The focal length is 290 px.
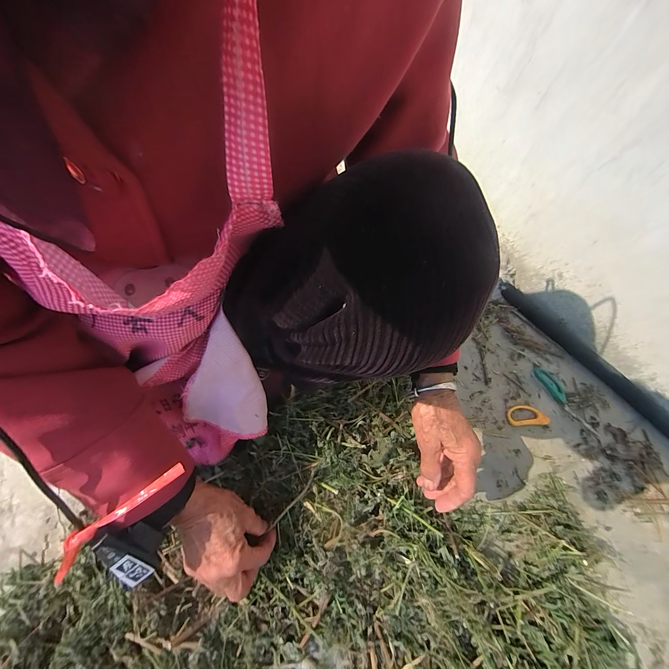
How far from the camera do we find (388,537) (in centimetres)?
39.1

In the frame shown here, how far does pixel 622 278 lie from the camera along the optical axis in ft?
1.784

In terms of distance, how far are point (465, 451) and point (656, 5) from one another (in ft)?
2.098

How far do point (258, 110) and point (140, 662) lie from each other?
22.11 inches

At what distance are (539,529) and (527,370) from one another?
30.8 centimetres

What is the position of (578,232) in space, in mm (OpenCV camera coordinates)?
(479, -199, 563)

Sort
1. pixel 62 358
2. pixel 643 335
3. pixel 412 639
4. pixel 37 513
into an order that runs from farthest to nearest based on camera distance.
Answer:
pixel 643 335
pixel 37 513
pixel 412 639
pixel 62 358

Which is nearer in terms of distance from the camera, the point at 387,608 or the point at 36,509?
the point at 387,608

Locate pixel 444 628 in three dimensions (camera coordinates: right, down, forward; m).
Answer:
(0.151, 0.405, 0.396)

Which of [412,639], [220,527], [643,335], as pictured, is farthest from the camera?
[643,335]

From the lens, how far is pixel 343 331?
0.499 ft

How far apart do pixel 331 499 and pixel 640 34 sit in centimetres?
79.6

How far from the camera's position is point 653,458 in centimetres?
53.5

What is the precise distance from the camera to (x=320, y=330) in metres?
0.162

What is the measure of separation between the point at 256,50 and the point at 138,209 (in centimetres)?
9.8

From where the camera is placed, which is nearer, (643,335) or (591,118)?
(591,118)

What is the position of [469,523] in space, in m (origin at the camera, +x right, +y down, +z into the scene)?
(0.210, 0.293, 0.446)

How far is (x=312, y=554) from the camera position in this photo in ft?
1.266

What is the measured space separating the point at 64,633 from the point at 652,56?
1.095 m

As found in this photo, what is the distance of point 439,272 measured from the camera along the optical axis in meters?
0.178

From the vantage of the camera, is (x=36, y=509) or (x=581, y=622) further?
(x=36, y=509)

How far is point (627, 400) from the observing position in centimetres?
60.2

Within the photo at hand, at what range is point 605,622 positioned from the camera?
0.402 meters
